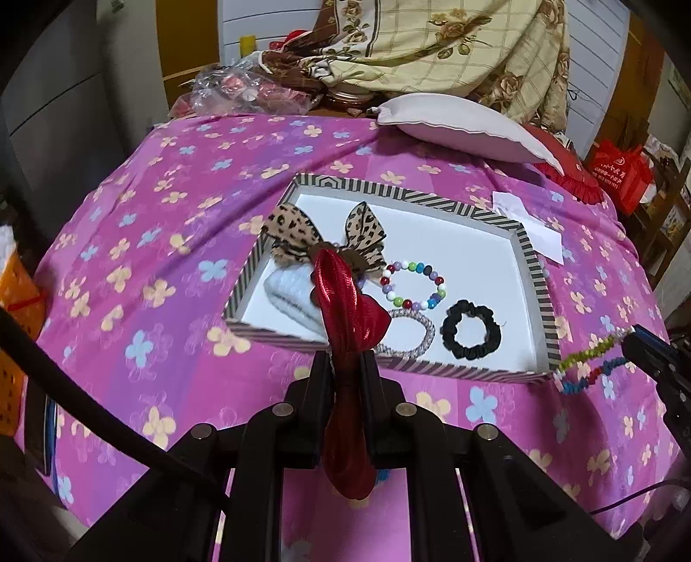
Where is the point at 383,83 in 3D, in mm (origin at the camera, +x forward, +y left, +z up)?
(604, -110, 611)

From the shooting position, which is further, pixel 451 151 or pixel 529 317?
pixel 451 151

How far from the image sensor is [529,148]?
38.2cm

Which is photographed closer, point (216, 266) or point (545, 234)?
point (216, 266)

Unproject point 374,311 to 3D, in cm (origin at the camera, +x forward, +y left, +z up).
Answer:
(13.8, -1.5, -1.1)

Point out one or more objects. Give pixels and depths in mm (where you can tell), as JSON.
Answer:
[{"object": "black scrunchie", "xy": [471, 331], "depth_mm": 255}, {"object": "red satin bow", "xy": [346, 329], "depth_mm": 118}, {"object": "striped-rim white tray", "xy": [536, 277], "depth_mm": 273}, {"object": "coloured bead bracelet", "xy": [413, 285]}, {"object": "multicoloured woven bracelet", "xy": [587, 363]}, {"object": "leopard bow scrunchie", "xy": [302, 234], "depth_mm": 243}]

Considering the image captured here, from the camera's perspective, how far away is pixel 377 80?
601mm

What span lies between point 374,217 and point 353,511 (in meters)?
0.29

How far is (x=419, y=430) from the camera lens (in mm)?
68

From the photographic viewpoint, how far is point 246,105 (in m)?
0.63

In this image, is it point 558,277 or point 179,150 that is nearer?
point 558,277

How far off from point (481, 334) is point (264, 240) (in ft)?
0.83

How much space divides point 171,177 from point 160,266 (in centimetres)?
25.1

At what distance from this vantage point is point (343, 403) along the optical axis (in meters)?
0.11

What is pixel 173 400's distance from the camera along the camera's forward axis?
19.3 cm

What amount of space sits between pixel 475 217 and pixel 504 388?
0.23 metres

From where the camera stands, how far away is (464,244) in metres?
0.33

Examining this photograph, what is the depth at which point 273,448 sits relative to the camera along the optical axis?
6.2cm
